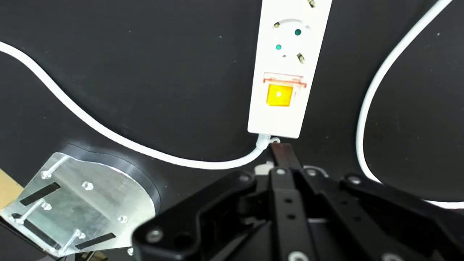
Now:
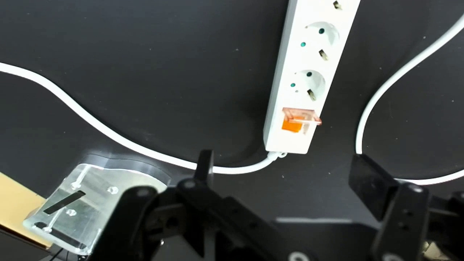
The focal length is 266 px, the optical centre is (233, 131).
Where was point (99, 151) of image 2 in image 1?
[77, 142]
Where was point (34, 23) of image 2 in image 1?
out of view
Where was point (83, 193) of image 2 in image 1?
[58, 186]
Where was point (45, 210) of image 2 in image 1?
[21, 200]
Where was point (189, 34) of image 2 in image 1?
[171, 17]
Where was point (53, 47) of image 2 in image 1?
[36, 23]
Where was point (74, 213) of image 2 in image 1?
[49, 207]
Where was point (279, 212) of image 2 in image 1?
hidden
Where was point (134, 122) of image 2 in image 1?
[114, 113]
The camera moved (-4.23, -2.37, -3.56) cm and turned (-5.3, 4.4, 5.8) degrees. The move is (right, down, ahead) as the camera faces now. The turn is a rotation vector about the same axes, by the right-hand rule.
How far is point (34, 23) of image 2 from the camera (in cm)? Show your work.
Same point in image 1: out of view, so can't triangulate
Estimated depth ≈ 26.3 cm
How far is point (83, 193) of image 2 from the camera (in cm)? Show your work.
Same point in image 1: (58, 186)
Lens distortion: small
Corrected for the turn = (58, 186) rotated by (5.3, -4.4, -5.8) degrees = (36, 182)
Parallax in x = 36 - 83 = -47 px
Pixels from centre = 36 - 233 = -197 px
Depth = (focal length × move right - pixels from centre × move ahead) / parallax = (266 × (-4.23) - (-197) × (-3.56)) / (-47) = (-1125.18 - 701.32) / (-47) = -1826.5 / (-47) = 38.9 cm
